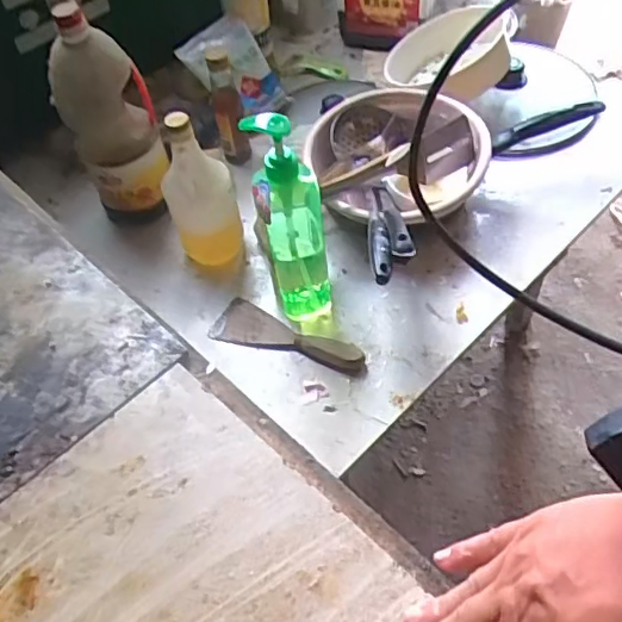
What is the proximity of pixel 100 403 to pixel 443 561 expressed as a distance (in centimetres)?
27.4

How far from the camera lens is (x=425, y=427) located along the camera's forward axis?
1.19 m

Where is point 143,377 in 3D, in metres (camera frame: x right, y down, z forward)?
(-0.130, 0.051, 0.512)

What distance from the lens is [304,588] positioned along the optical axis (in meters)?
0.41

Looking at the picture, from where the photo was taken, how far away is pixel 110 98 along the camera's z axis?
2.647 feet

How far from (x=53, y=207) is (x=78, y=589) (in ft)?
2.39

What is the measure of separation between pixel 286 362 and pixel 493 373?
0.56 meters

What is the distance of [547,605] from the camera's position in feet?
1.03

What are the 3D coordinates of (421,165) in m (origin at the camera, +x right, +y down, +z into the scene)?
(0.144, -0.190, 0.860)

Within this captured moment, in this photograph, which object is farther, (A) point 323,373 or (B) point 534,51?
(B) point 534,51

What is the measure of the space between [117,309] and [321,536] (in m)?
0.26

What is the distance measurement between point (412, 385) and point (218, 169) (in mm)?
352

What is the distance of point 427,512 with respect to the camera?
3.728 ft

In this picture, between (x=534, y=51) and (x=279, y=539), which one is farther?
(x=534, y=51)

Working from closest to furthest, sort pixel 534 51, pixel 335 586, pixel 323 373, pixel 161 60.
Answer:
pixel 335 586
pixel 323 373
pixel 534 51
pixel 161 60

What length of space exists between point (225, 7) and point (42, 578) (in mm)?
929

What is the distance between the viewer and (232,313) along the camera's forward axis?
2.769ft

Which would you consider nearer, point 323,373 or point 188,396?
point 188,396

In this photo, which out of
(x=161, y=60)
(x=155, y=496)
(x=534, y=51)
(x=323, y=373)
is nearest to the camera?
(x=155, y=496)

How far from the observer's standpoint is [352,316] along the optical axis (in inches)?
32.38

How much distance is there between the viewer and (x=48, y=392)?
1.682 ft

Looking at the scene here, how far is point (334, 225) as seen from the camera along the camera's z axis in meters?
0.92

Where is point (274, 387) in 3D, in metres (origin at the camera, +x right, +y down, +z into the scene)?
(-0.043, 0.090, 0.772)
